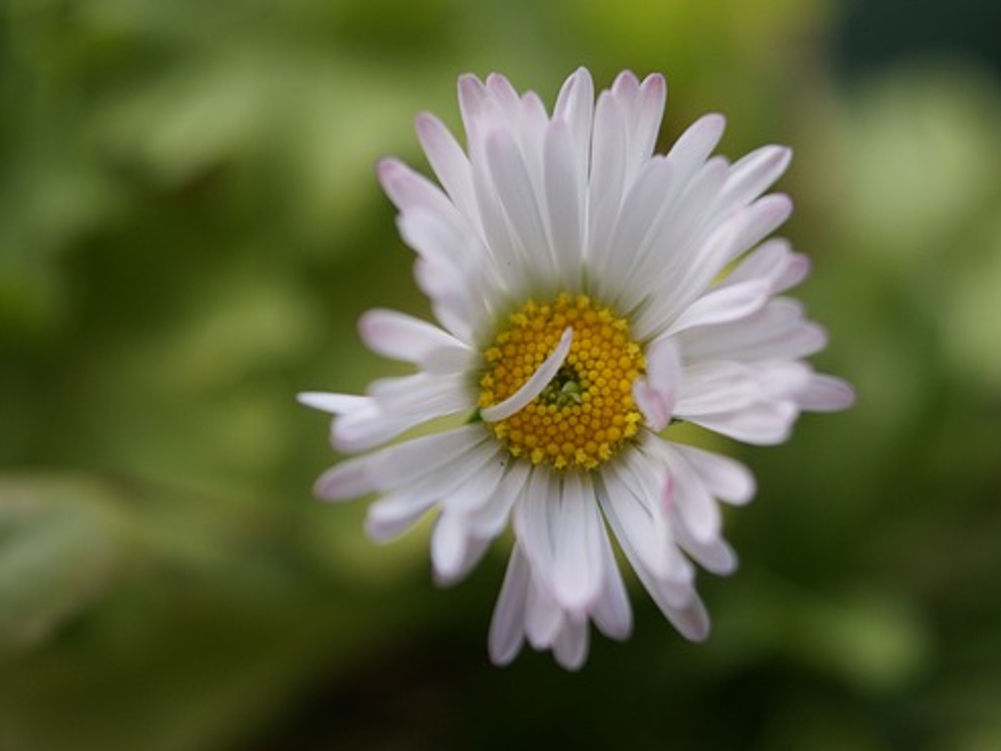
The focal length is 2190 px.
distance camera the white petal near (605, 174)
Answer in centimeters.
roughly 9.6cm

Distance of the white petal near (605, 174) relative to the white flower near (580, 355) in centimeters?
roughly 0.9cm

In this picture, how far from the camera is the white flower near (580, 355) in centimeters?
roughly 10.0cm

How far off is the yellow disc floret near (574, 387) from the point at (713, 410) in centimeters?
roughly 1.0cm

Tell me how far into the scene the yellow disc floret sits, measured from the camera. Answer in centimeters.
roughly 10.0cm

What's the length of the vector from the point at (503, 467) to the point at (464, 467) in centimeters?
roughly 0.3cm

